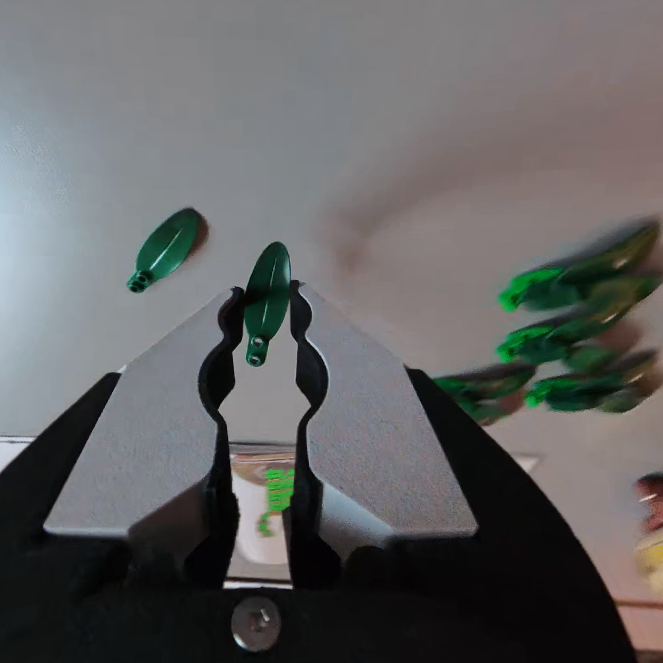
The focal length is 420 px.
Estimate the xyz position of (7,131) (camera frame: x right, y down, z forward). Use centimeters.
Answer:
(-10.7, -6.6, 12.5)

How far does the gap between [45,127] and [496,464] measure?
0.518ft

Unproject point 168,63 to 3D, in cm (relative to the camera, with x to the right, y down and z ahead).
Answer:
(-4.8, -7.8, 11.7)

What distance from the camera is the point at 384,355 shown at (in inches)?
4.04

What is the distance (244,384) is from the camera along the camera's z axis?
0.219 m

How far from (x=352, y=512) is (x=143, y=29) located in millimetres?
133

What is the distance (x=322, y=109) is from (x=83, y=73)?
7.3cm

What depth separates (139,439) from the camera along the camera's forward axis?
0.243 ft

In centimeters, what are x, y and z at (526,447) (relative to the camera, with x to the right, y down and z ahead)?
(10.9, 6.7, 26.5)

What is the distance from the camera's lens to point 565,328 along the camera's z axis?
0.610 ft

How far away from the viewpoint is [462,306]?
0.616ft

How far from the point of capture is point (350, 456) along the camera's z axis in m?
0.077

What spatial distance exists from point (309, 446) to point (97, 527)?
37 mm

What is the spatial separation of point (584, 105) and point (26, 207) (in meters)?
0.188

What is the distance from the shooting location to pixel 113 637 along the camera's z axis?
46 millimetres

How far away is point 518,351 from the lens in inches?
7.67

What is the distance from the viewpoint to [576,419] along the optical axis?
245mm
